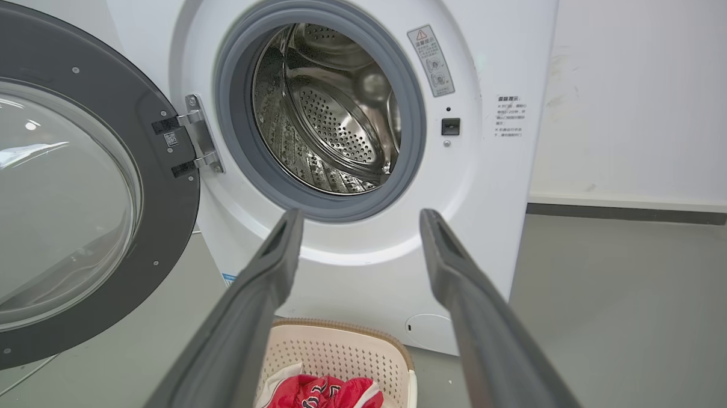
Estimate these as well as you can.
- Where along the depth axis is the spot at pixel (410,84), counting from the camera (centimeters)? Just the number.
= 36.7
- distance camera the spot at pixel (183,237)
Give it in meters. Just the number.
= 0.498
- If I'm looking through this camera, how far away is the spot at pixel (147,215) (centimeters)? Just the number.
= 44.6
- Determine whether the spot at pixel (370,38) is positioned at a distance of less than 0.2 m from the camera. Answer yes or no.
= No
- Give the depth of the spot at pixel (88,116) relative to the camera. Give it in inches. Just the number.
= 14.5
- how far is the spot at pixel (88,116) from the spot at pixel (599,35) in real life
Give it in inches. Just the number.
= 41.0
